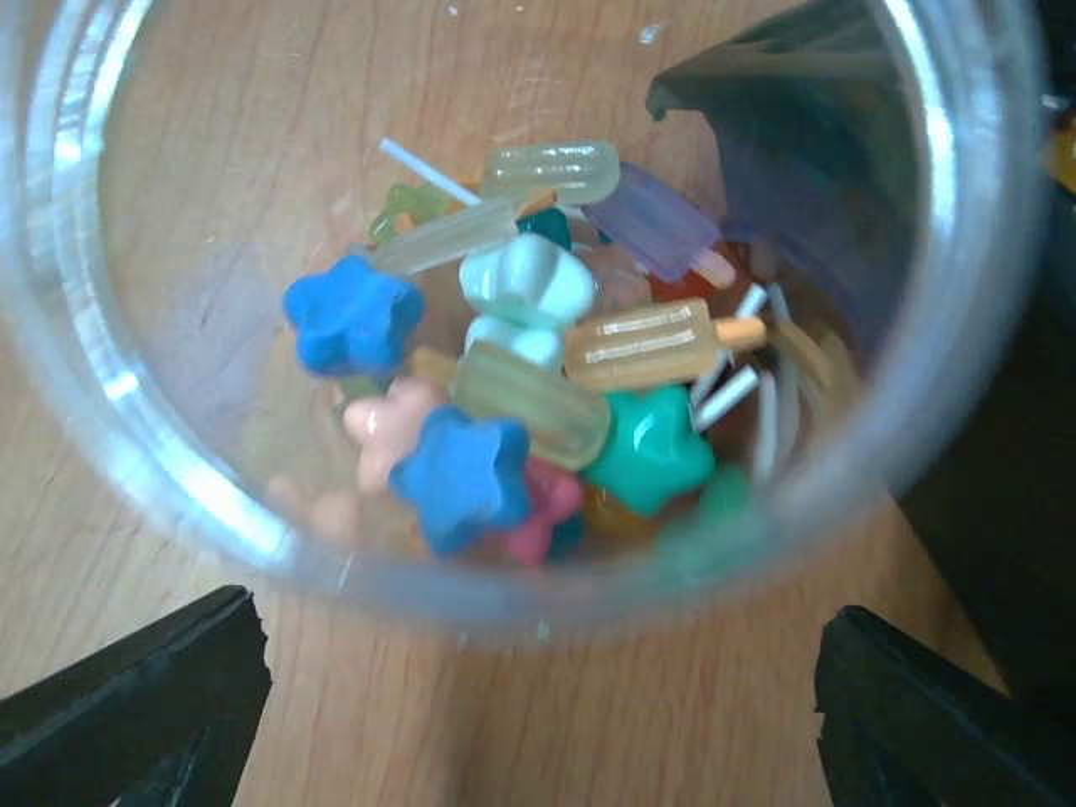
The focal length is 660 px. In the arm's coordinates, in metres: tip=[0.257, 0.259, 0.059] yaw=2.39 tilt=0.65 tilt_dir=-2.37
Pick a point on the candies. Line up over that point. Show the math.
Candies: at (463, 476)
Where the gripper would land: (540, 604)
Offset right in the image ~ -0.012 m
Offset up in the image ~ 0.023 m
Image right, in the arm's axes = (cos(yaw), sin(yaw)) = (cos(2.39), sin(2.39)) = (-0.731, 0.683)
Image up, in the arm's axes = (-sin(yaw), cos(yaw)) = (-0.683, -0.731)
Move = offset right * image right + offset up * image up = -0.012 * (-0.731, 0.683) + 0.023 * (-0.683, -0.731) = (-0.007, -0.025) m
Target = tip + move = (0.257, 0.259) + (-0.007, -0.025) = (0.250, 0.234) m
Distance to move = sqrt((-0.007)**2 + (-0.025)**2) = 0.026 m
Lined up already (within 0.02 m)? 0.026 >= 0.02, so no
